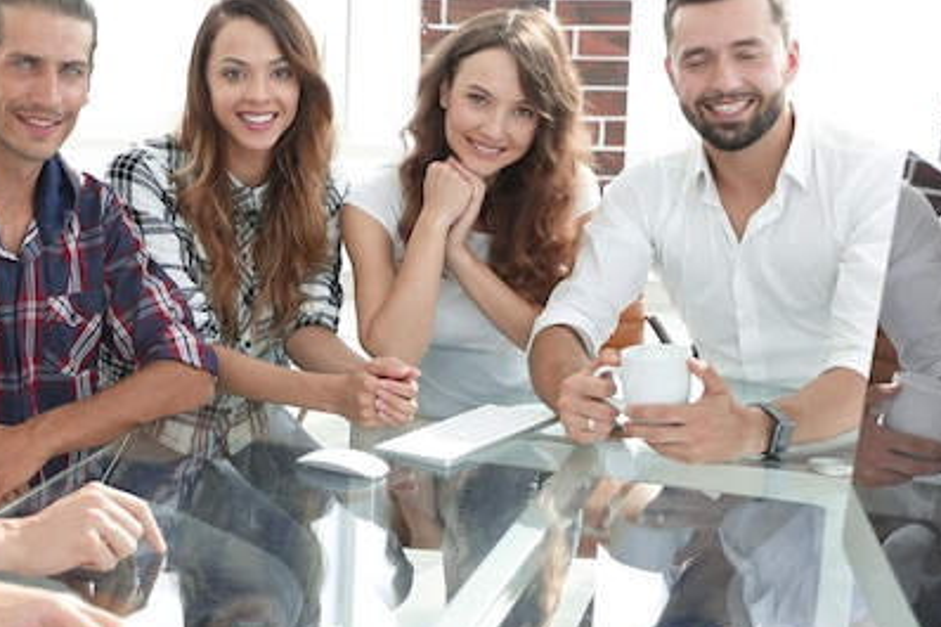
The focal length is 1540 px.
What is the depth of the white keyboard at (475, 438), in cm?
219.1
